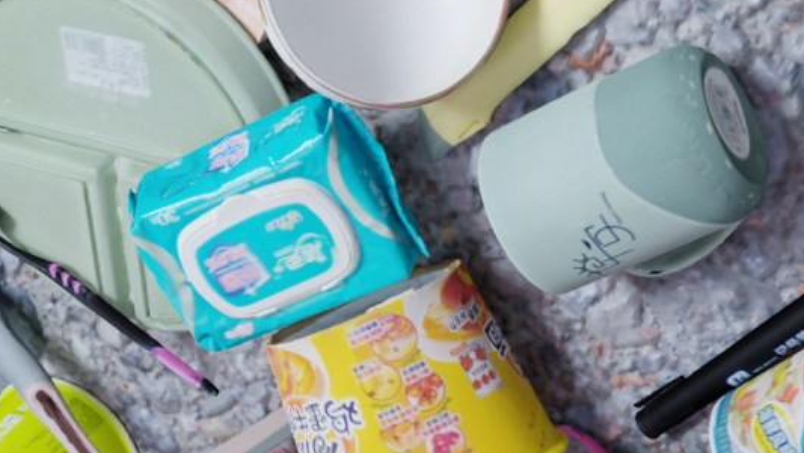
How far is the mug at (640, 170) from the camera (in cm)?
62.6
